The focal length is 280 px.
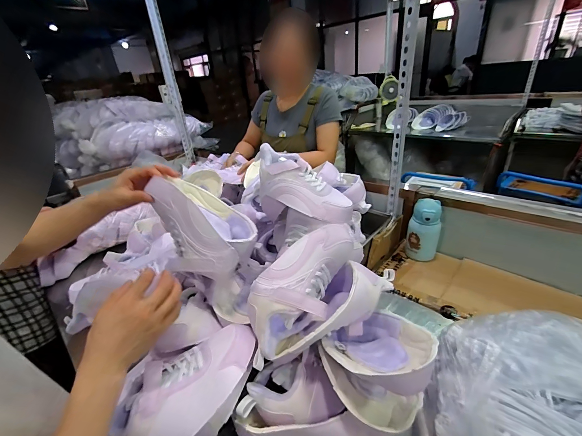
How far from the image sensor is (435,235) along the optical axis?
30.06 inches

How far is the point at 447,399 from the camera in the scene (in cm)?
40.6

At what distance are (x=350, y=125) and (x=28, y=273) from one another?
8.428ft

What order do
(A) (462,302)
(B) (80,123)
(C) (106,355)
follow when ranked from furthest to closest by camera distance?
(B) (80,123), (A) (462,302), (C) (106,355)

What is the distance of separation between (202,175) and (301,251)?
591 millimetres

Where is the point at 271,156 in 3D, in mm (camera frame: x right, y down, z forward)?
(-43, -138, 624)

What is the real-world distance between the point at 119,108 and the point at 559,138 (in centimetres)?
284.2

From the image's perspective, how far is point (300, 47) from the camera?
41.03 inches

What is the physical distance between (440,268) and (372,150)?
2.074 meters

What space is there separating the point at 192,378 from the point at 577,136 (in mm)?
2543

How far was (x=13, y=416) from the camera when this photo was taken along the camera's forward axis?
0.961 ft

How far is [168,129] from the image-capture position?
152.2cm

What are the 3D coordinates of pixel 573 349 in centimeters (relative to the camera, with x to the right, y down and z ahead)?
(35.9, 16.7, 35.5)

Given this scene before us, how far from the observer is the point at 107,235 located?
3.259 ft

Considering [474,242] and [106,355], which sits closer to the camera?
[106,355]

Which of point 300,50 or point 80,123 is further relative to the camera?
point 80,123

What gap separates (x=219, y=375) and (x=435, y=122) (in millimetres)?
2580

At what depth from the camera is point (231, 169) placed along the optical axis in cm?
104.5

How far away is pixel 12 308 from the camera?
2.549 feet

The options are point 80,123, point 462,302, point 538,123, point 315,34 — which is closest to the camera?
point 462,302

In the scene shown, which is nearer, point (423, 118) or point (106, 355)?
point (106, 355)

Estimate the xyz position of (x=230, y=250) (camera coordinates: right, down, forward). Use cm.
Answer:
(-10.8, 5.8, 50.2)

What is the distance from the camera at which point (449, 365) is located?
0.428m
